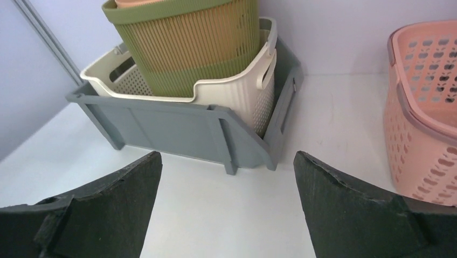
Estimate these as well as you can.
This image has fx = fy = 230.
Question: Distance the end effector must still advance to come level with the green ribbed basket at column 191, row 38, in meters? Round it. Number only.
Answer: 0.23

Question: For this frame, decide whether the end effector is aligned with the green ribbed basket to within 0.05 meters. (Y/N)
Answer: N.

